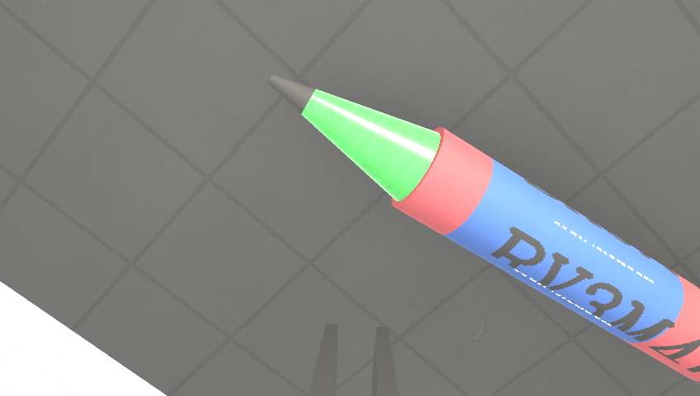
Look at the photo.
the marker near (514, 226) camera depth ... 8.3cm
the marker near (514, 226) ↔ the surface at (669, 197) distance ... 4.1cm
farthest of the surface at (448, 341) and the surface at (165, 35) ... the surface at (448, 341)
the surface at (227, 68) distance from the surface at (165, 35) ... 1.3cm
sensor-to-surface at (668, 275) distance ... 9.1cm
